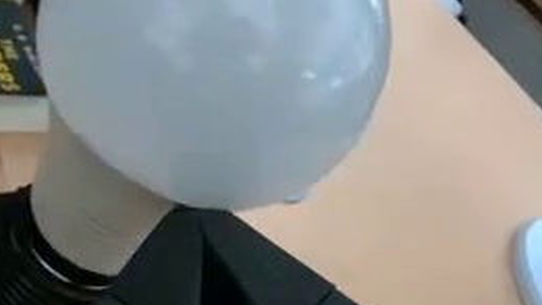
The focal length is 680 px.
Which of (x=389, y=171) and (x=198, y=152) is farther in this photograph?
(x=389, y=171)

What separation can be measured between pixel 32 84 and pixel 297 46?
399mm

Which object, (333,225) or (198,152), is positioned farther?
(333,225)

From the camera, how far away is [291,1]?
10.6cm

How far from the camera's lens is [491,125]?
0.93 meters

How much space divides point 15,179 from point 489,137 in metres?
0.65

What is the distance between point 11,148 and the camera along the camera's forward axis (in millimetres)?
438

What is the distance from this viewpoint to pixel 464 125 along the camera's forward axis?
88.6cm

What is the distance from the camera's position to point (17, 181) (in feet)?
1.38

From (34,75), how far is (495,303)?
440 millimetres

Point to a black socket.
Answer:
[7, 295]

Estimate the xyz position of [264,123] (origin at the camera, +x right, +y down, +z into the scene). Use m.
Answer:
(-0.001, -0.005, 0.107)

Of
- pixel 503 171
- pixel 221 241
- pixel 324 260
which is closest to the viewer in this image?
pixel 221 241

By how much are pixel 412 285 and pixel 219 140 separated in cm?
50.7

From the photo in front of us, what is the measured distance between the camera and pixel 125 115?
0.347 feet

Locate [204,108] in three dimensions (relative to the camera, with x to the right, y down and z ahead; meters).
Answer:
(-0.011, -0.007, 0.104)

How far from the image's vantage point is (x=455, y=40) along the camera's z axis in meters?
1.12

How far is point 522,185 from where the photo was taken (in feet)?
2.79
